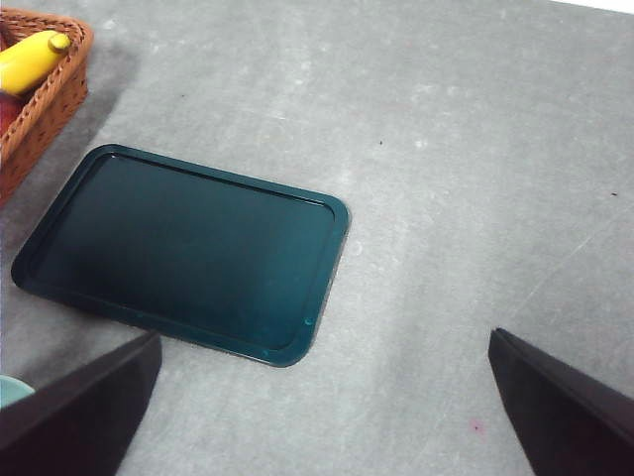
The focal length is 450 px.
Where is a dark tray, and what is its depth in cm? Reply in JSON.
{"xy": [189, 249], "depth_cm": 39.9}
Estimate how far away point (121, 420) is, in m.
0.103
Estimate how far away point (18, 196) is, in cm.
43.3
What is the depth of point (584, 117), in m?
0.478
